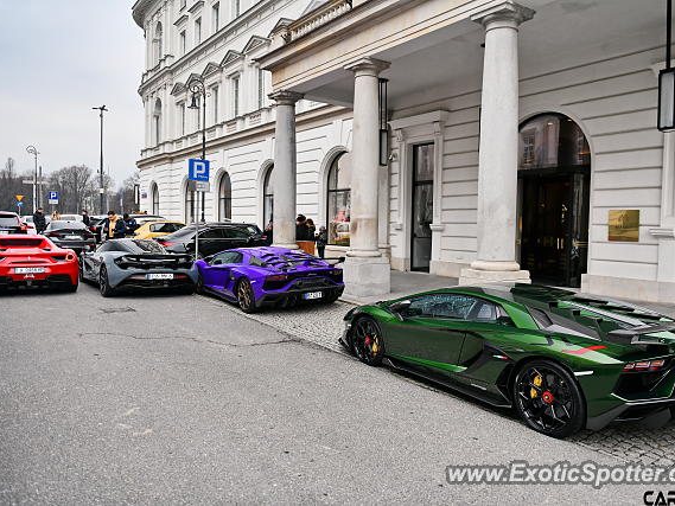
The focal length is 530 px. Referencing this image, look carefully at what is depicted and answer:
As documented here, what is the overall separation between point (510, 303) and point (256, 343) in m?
3.95

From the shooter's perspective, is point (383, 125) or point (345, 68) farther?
point (383, 125)

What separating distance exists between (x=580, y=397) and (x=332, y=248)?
1631cm

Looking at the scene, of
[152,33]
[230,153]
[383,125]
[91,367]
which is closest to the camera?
[91,367]

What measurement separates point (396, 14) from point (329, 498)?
10047 millimetres

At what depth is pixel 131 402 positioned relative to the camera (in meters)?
4.94

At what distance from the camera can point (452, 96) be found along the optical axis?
14783mm

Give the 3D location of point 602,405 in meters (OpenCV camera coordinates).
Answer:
(2.00, 1.16, 3.94)

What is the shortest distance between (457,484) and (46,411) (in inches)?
138

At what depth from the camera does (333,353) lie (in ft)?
23.4

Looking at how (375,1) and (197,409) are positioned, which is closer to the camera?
(197,409)

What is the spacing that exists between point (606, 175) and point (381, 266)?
207 inches

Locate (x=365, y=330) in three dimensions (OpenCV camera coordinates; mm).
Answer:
(363, 978, 6707)

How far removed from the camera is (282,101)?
50.0 feet

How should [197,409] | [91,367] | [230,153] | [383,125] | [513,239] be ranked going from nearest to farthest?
[197,409], [91,367], [513,239], [383,125], [230,153]

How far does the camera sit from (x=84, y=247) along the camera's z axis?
61.0 ft

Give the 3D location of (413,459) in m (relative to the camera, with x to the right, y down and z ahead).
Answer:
(0.55, 1.50, 3.84)

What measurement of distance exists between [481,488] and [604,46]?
10832 mm

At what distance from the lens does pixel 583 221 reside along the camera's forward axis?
1210 cm

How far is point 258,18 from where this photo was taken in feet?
81.1

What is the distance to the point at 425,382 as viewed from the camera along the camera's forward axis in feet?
19.4

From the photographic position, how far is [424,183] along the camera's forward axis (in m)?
16.3

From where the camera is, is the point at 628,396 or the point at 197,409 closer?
the point at 628,396
